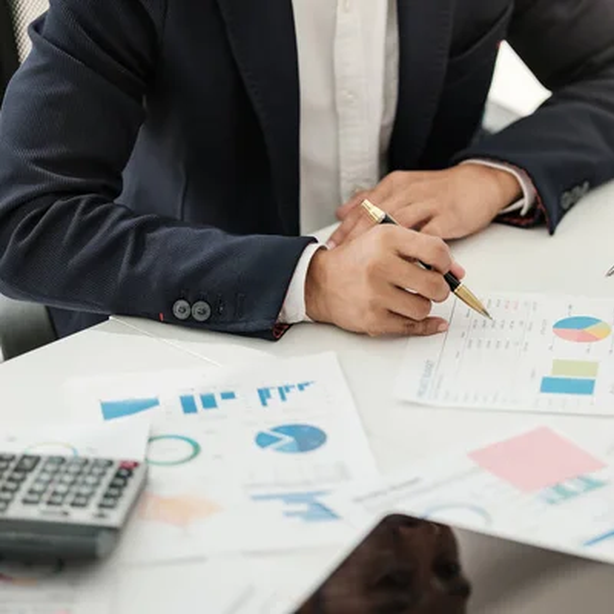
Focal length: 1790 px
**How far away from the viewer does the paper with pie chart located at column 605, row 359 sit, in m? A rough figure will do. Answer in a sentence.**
The depth is 1.3 m.

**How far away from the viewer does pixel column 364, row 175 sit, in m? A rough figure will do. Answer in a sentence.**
The depth is 1.7 m.

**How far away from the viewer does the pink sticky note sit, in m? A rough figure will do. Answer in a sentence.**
The depth is 1.2 m.

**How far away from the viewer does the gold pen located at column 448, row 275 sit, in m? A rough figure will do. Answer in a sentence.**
The depth is 1.4 m.

